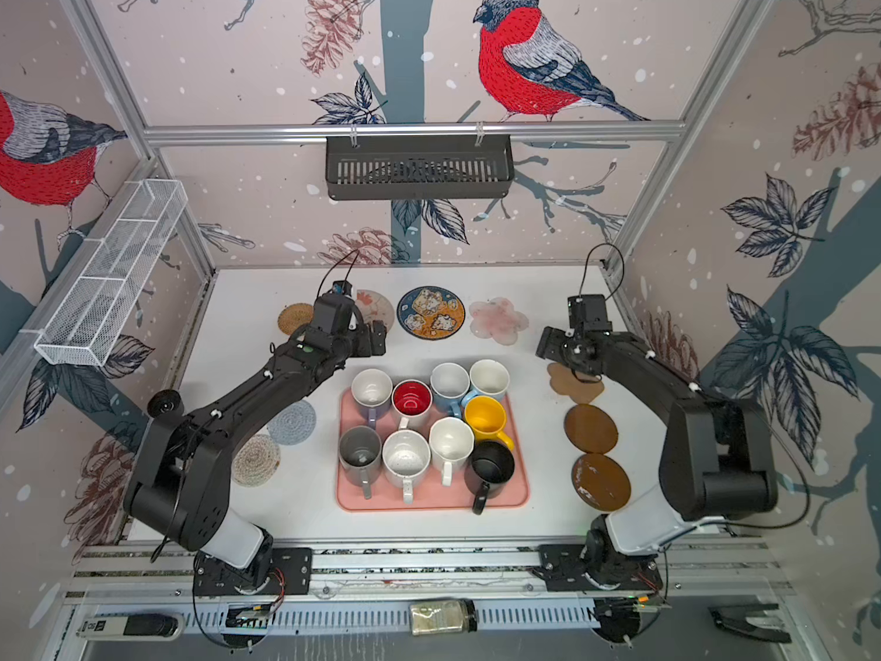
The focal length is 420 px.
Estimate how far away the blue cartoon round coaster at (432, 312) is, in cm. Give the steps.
Actual size ≈ 18.3 cm
Edge pixels: (397, 312), (466, 312)
Size in pixels = 466 - 397 = 69 px
Distance = focal length · actual size / size in pixels = 420 · 18.3 / 69 = 111.4 cm
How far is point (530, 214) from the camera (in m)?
1.154
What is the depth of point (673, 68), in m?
0.861
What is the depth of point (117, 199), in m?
0.867
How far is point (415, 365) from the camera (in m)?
1.026
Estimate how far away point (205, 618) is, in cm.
70.8
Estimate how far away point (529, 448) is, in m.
0.895
